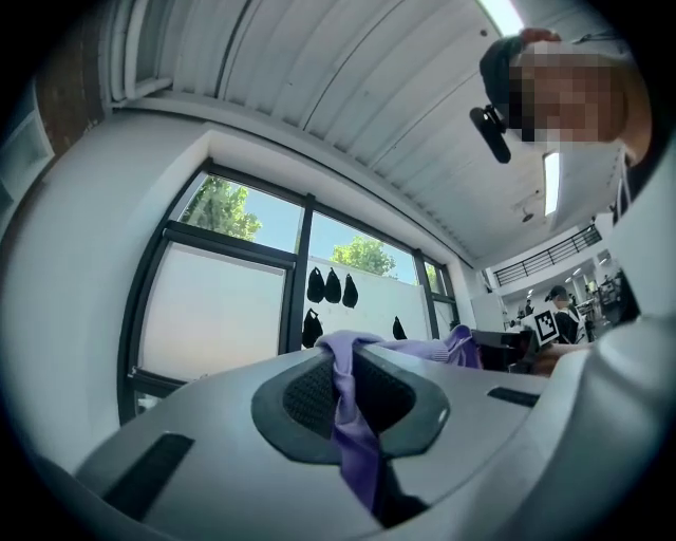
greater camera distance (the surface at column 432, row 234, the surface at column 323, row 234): the surface at column 432, row 234
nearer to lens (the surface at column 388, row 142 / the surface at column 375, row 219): the surface at column 388, row 142
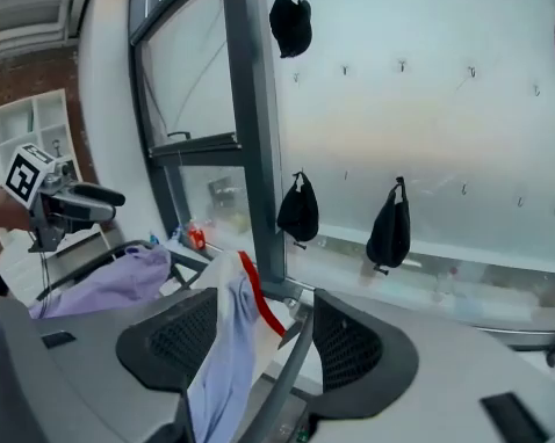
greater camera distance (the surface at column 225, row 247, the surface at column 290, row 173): the surface at column 225, row 247
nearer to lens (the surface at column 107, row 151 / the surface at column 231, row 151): the surface at column 231, row 151
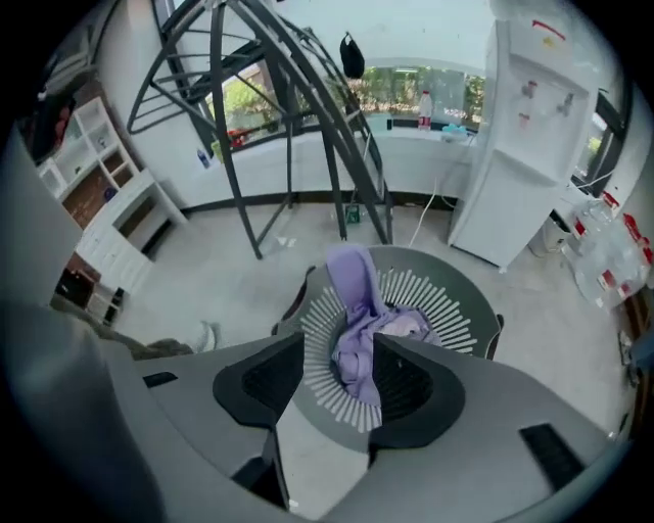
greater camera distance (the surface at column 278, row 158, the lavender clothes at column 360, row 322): the surface at column 278, row 158
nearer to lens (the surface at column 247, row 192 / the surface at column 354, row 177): the surface at column 354, row 177
